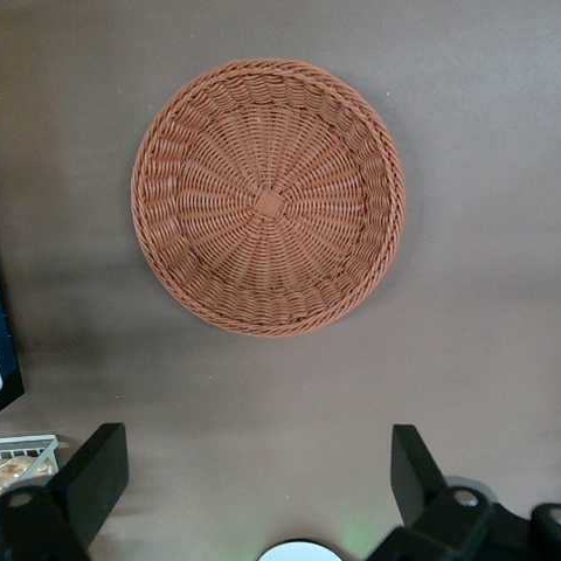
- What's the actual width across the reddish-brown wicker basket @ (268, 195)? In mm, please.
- Close to 291 millimeters.
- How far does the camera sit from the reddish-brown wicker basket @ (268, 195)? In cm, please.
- Maybe 52.1 centimeters.
